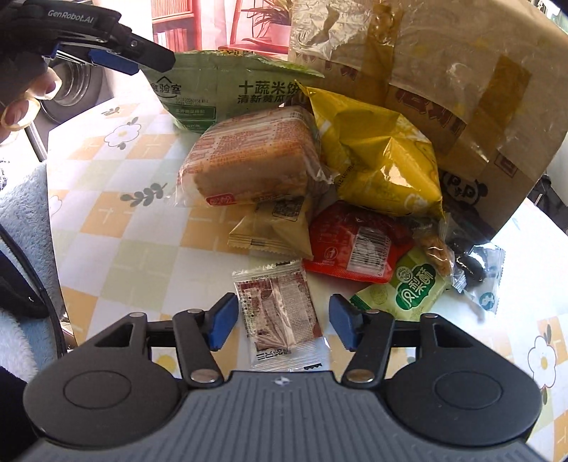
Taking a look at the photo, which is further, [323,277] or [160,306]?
[323,277]

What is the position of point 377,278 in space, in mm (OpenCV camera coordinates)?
(62, 29, 162)

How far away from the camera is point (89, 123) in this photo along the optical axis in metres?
0.324

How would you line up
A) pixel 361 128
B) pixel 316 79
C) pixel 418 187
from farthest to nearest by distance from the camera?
pixel 316 79, pixel 361 128, pixel 418 187

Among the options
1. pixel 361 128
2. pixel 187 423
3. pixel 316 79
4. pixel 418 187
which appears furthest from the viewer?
pixel 316 79

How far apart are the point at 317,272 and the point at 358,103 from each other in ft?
0.392

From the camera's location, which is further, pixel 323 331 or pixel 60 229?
pixel 60 229

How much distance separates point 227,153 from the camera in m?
0.156

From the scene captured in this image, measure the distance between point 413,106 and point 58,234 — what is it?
0.343m

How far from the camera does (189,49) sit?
0.762 meters

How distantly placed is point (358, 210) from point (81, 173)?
0.306 metres

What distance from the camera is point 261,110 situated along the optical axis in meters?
0.202

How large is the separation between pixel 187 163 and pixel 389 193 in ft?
0.422

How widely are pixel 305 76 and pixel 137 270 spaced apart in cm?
20.5

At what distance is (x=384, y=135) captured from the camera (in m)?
0.157

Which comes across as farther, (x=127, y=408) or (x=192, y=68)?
(x=192, y=68)

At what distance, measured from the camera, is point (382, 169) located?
146 mm

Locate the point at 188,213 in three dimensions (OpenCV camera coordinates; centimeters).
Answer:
(-7.8, -1.7, 21.3)

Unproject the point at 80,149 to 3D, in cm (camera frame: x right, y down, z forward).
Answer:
(-28.2, -11.8, 27.6)

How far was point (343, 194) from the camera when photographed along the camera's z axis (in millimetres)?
179

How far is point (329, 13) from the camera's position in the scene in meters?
0.186

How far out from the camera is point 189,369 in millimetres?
57

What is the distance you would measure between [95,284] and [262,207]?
142 mm
